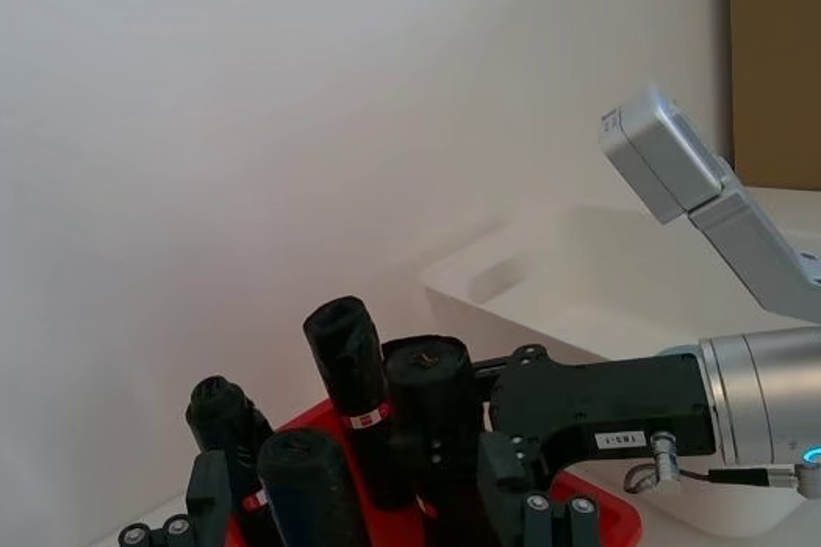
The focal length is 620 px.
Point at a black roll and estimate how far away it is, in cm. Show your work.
Pixel: (305, 475)
Opposite edges: (278, 526), (357, 500)
Apparent size = sqrt((357 - 278)^2 + (526 - 500)^2) = 83 px
True size: about 3.8 cm
Depth = focal length * true size / apparent size = 620 * 3.8 / 83 = 28.4 cm
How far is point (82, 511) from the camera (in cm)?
49.9
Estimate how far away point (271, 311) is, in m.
0.55
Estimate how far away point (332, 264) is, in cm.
57.5
